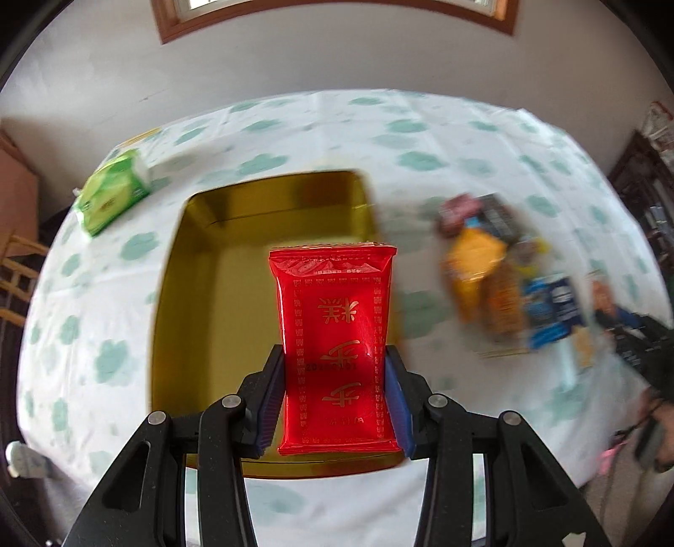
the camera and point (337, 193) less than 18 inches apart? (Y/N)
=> Y
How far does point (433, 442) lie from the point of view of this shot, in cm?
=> 6.1 centimeters
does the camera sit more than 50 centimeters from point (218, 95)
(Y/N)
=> Y
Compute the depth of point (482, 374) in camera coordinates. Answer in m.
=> 0.182 meters
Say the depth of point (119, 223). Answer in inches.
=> 11.1 inches
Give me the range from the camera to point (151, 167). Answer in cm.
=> 34.0 centimeters
